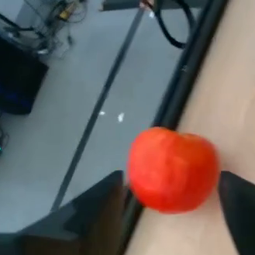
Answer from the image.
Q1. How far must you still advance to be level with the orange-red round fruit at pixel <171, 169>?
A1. 6.1 centimetres

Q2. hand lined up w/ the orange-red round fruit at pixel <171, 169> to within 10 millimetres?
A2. no

